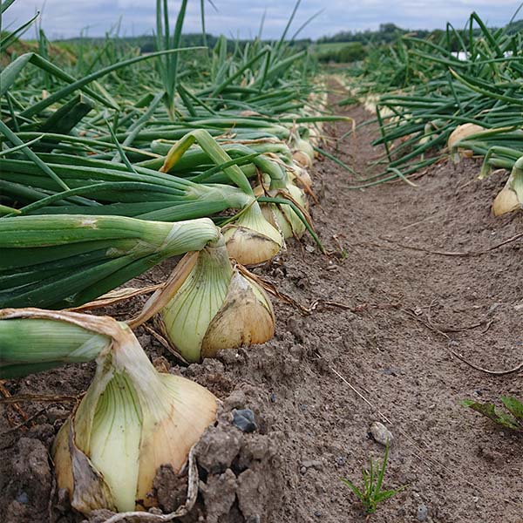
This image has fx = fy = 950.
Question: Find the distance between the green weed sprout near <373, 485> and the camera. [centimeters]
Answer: 64.8 centimetres

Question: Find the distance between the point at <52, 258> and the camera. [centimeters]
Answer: 59.5 centimetres

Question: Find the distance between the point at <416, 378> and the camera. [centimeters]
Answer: 82.2 centimetres

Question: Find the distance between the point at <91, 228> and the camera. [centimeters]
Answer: 59.4 centimetres

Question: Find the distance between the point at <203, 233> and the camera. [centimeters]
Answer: 65.3 centimetres

